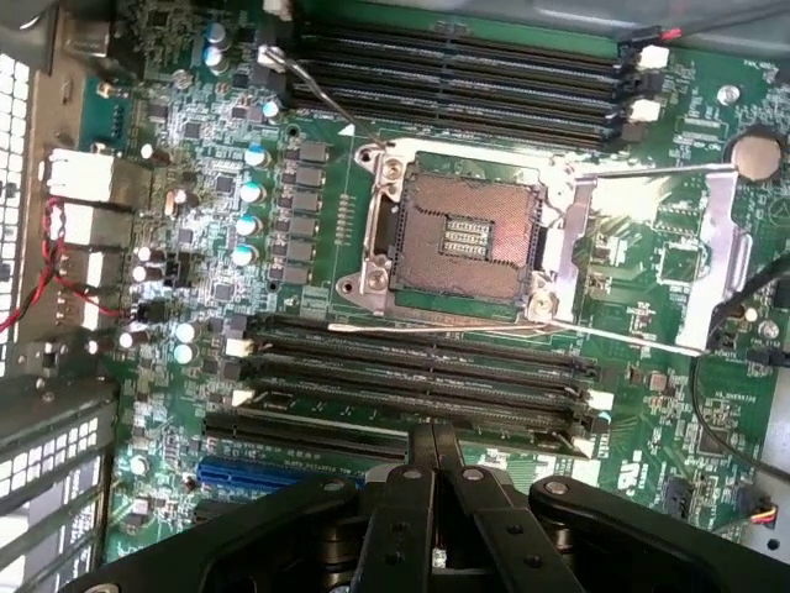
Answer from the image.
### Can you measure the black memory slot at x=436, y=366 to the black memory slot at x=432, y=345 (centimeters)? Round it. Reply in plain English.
Taking depth into account, the black memory slot at x=436, y=366 and the black memory slot at x=432, y=345 are 1 cm apart.

